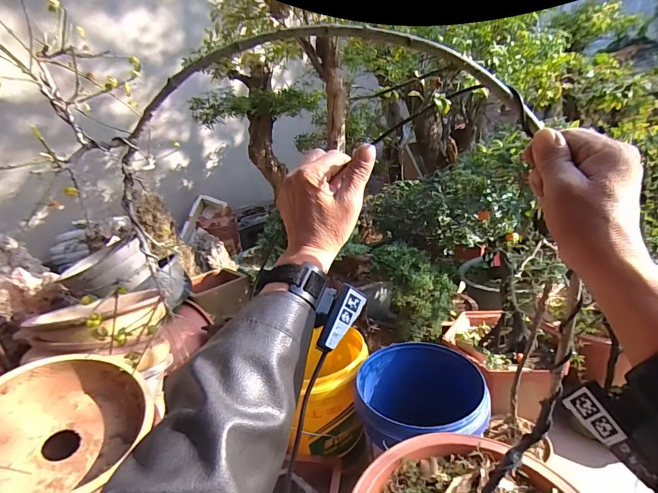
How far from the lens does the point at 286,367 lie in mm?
294

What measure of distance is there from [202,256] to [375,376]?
105.9 centimetres

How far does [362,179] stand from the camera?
1.195 ft

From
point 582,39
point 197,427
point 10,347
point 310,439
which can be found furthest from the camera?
point 582,39

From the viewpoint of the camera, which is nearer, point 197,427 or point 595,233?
point 197,427

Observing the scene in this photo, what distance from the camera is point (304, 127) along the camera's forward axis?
84.16 inches

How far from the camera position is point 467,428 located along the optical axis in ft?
2.440

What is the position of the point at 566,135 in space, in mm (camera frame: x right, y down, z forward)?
(201, -94, 304)

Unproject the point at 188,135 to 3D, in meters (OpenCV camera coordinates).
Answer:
(-0.953, -0.754, 2.430)

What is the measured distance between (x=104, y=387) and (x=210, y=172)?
2.106 m

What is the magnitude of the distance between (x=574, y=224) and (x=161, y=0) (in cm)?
270.9

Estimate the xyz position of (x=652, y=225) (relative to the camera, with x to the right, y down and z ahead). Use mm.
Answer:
(1269, -81, 1405)

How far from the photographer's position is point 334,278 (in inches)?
53.28

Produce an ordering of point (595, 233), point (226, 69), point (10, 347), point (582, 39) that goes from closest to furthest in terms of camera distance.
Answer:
point (595, 233), point (10, 347), point (226, 69), point (582, 39)

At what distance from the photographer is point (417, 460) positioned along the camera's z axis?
533mm

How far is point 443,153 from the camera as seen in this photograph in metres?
1.905

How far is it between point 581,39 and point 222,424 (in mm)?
2840

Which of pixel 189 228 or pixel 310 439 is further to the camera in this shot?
pixel 189 228

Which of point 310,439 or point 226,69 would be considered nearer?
point 310,439

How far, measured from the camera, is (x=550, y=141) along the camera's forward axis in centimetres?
30.1

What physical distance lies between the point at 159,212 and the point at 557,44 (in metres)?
1.917

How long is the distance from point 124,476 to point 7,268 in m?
1.797

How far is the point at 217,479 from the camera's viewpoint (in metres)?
0.220
